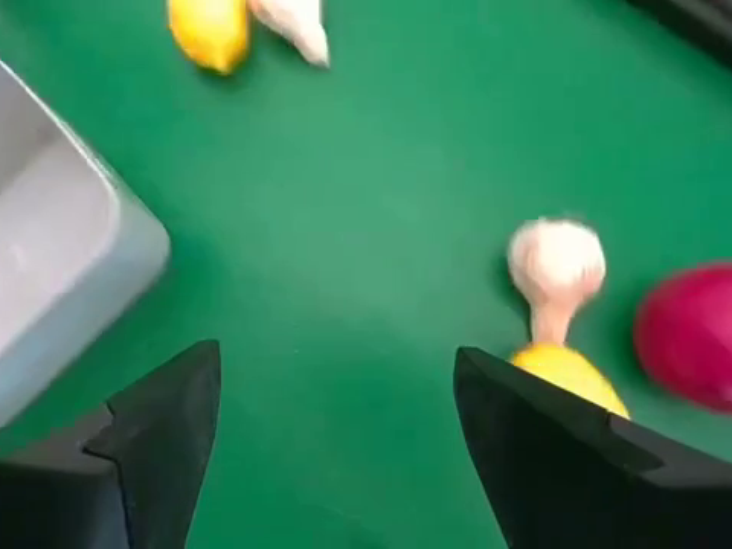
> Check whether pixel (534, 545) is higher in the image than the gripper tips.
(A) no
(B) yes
(A) no
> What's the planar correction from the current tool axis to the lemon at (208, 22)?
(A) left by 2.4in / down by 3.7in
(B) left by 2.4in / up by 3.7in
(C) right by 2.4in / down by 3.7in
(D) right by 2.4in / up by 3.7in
(B) left by 2.4in / up by 3.7in
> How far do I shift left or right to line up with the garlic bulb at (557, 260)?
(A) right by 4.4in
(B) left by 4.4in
(A) right by 4.4in
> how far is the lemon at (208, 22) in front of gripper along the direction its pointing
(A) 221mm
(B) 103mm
(A) 221mm
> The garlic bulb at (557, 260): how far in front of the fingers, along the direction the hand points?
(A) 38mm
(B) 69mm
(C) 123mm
(C) 123mm
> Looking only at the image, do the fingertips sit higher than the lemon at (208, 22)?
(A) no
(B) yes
(A) no
